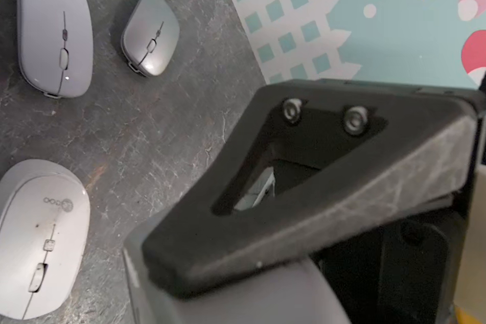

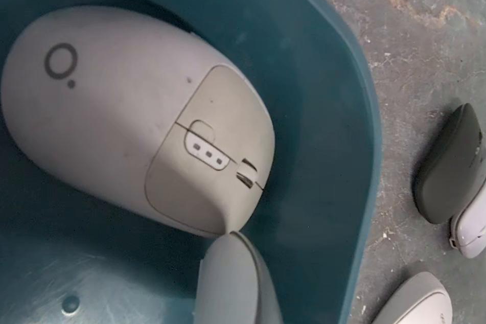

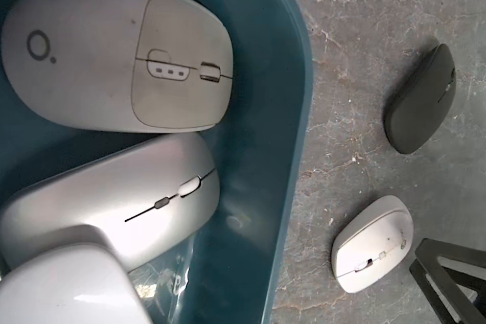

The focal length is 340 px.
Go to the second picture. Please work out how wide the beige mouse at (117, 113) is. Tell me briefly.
Looks like 5.8cm.
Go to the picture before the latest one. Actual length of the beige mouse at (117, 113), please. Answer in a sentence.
I'd say 9.7cm.
